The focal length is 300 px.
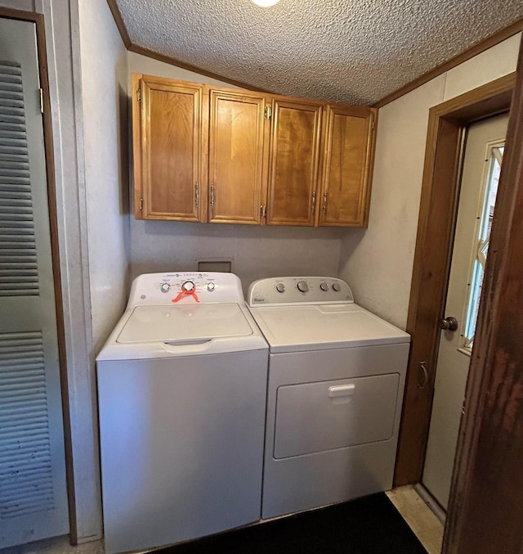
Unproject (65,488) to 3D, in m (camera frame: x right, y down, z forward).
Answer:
(-0.85, 0.92, 1.30)

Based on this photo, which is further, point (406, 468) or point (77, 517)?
point (406, 468)

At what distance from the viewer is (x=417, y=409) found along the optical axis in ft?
5.42

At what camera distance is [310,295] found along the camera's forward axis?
6.61 ft

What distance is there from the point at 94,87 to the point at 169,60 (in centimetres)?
79

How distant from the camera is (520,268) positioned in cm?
39

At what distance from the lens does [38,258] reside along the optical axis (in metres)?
1.13

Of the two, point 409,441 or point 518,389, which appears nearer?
point 518,389

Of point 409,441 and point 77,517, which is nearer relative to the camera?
point 77,517

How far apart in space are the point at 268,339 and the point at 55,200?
1025 millimetres

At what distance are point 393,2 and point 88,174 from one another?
1.31 meters

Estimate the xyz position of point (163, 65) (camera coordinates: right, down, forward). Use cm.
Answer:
(-59, -127, 180)

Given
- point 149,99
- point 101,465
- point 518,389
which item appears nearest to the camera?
point 518,389

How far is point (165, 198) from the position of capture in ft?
5.36

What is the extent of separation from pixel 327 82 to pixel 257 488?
2.20 m

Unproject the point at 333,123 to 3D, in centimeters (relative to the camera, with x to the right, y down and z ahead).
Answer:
(43, -91, 178)

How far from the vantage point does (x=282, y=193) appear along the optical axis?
1.79 m

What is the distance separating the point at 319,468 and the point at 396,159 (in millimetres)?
1709

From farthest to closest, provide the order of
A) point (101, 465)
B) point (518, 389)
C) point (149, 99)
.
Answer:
point (149, 99), point (101, 465), point (518, 389)

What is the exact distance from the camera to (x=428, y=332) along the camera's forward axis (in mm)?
1593

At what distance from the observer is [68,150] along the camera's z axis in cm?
110

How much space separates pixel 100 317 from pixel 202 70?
1.58 m

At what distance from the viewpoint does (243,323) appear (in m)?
1.51
